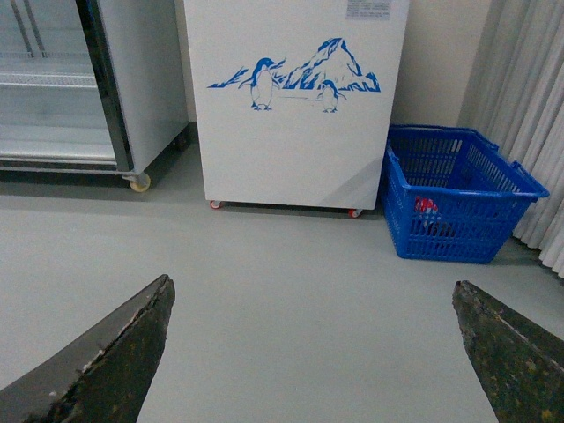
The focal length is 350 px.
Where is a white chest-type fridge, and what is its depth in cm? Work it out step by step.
Pixel: (294, 77)
Edges: (196, 107), (390, 107)
Span in pixels = 390 − 196 = 194 px
Actual span ≈ 49.2 cm
Depth = focal length × actual span / span in pixels = 350 × 49.2 / 194 = 88.8 cm
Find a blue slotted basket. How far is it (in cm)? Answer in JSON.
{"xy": [478, 184], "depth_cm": 104.2}
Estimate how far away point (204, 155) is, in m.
0.975
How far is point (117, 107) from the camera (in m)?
0.876
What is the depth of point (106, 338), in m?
0.072
